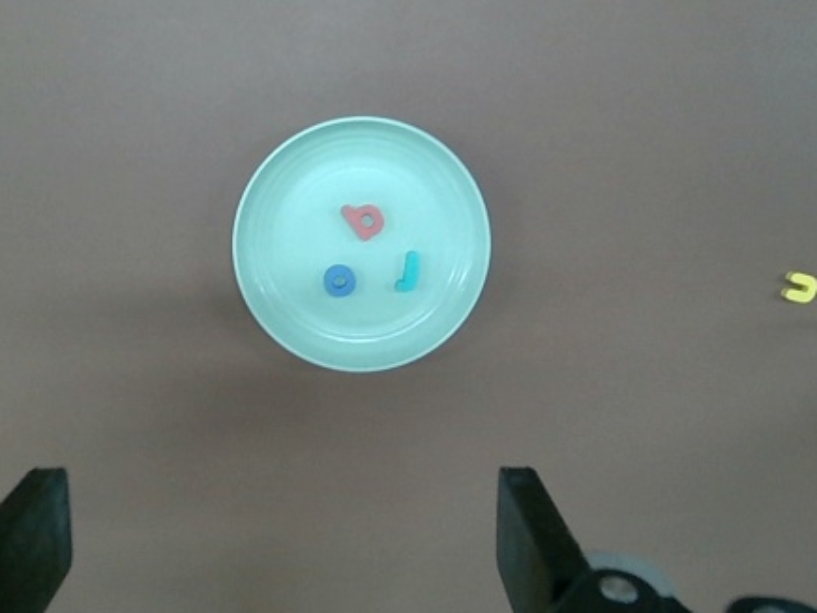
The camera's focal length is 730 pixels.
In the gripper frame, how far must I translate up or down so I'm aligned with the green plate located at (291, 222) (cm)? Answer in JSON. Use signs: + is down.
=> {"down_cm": -1.6}
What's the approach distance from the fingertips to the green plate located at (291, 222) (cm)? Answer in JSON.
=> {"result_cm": 41.0}
